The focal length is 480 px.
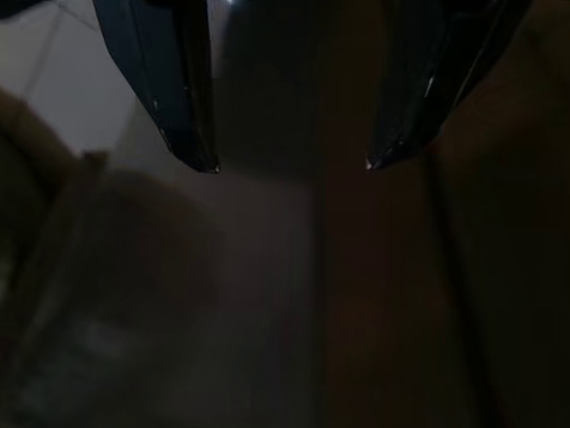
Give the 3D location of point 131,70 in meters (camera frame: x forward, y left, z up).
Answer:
(0.074, 0.025, 0.023)

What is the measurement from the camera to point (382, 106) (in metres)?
0.107

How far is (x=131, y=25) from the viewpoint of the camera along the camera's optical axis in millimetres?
68

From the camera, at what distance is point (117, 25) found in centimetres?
6.8

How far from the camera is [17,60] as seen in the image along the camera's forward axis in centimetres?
87.6

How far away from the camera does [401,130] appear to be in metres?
0.098

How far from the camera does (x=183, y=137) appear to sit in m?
0.088

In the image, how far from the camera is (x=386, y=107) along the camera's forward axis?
104 millimetres

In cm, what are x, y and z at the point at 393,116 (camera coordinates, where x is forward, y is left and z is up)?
(10.1, -2.2, 2.0)

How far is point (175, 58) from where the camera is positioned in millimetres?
72

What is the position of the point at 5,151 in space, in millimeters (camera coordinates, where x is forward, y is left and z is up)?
(945, 583, 130)

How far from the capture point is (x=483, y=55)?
0.253ft

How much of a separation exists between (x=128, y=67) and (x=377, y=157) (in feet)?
0.203
